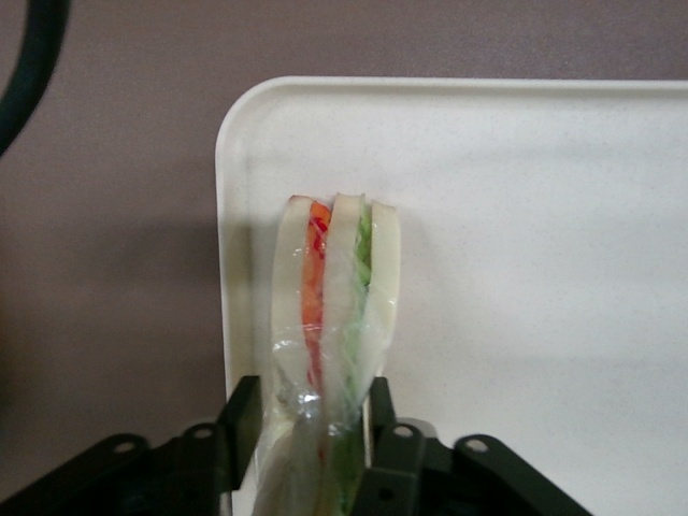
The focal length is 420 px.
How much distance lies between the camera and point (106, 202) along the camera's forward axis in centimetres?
20.2

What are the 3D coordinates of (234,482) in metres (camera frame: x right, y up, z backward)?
(-0.033, -0.065, -0.123)

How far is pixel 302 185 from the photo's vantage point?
0.622 feet

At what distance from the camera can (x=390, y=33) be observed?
175 mm

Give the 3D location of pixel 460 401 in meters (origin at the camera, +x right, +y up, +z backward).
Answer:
(0.057, -0.069, -0.207)

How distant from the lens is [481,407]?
8.16 inches

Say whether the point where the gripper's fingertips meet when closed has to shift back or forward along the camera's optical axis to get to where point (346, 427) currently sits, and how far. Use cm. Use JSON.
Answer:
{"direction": "back", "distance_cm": 2.7}

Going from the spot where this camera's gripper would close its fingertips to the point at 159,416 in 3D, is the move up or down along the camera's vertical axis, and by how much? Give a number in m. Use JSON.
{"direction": "down", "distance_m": 0.031}

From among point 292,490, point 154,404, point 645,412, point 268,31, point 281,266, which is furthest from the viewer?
point 154,404

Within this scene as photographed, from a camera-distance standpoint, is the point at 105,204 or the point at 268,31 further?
the point at 105,204

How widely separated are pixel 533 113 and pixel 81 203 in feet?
0.702

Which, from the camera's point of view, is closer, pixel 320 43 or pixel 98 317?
pixel 320 43

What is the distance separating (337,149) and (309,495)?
13.6 centimetres

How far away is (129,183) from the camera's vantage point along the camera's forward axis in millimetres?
199

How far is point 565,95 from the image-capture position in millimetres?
174

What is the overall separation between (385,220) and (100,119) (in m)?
0.142

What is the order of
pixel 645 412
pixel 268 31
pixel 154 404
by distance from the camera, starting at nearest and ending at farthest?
pixel 268 31 < pixel 645 412 < pixel 154 404

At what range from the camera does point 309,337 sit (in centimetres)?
14.5

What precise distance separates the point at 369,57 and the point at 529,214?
98 mm

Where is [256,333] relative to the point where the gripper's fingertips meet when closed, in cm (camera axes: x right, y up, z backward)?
(-3.3, 1.7, -4.5)

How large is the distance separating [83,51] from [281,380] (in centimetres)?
17.2

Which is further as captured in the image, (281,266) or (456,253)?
(456,253)

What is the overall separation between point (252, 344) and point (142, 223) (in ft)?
0.263

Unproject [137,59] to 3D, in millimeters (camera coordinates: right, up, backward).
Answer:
(-94, 91, -186)

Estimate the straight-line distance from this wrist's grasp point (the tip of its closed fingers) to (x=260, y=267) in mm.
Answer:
69

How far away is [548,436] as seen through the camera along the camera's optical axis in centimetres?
20.8

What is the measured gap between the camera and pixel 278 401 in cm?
14.8
